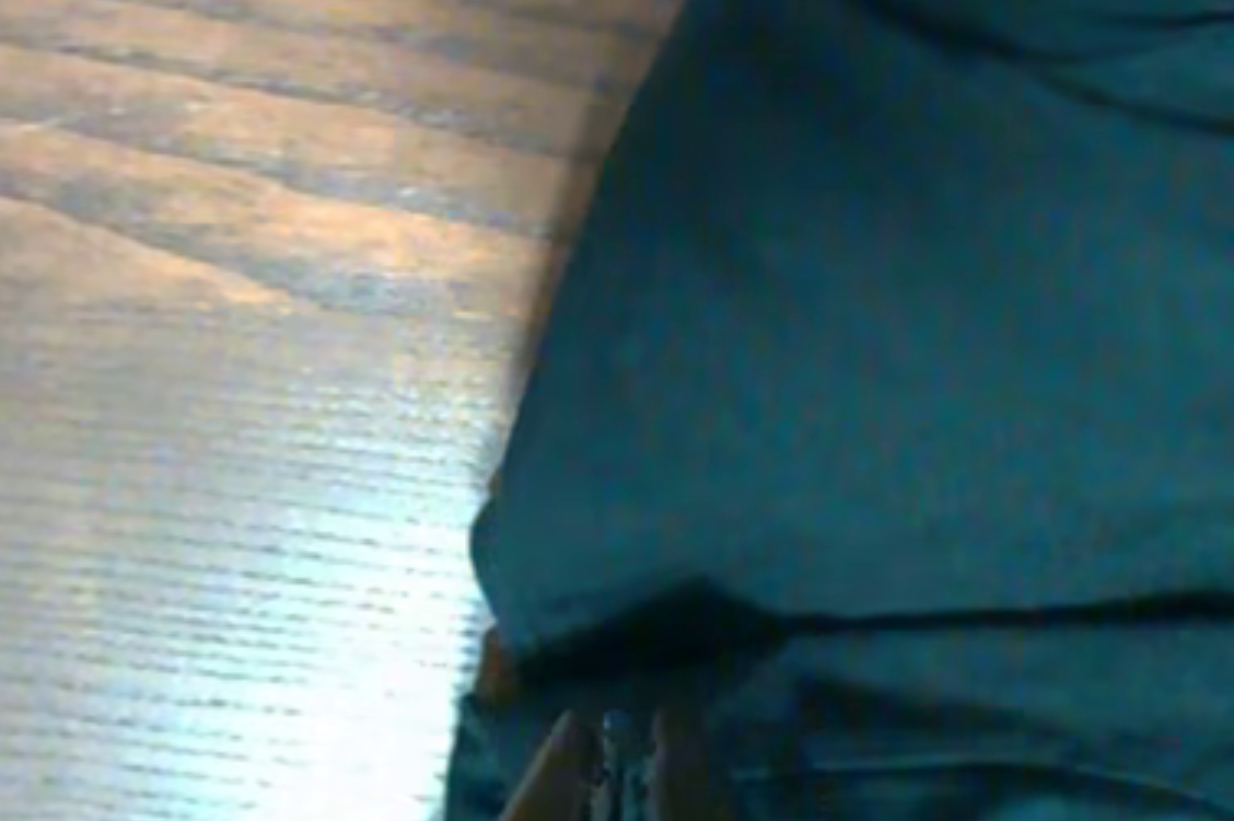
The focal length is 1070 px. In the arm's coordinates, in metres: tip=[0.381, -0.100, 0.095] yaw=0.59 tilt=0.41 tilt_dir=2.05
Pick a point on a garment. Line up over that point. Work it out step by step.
Garment: pixel (1081, 461)
Spot straight below the gripper: (580, 545)
Error right in the image ≈ 0.093 m
Error up in the image ≈ 0.015 m
Image right, in the arm's axes = (cos(yaw), sin(yaw)) = (cos(0.59), sin(0.59)) = (0.831, 0.556)
Image up, in the arm's axes = (-sin(yaw), cos(yaw)) = (-0.556, 0.831)
Move = error right · image right + error up · image up = 0.093 · (0.831, 0.556) + 0.015 · (-0.556, 0.831) = (0.069, 0.064) m
Goal = tip + move = (0.381, -0.100) + (0.069, 0.064) = (0.450, -0.036) m
Distance to move = √(0.069² + 0.064²) = 0.094 m
Lined up before moving (within 0.02 m)? 0.094 ≥ 0.02, so no
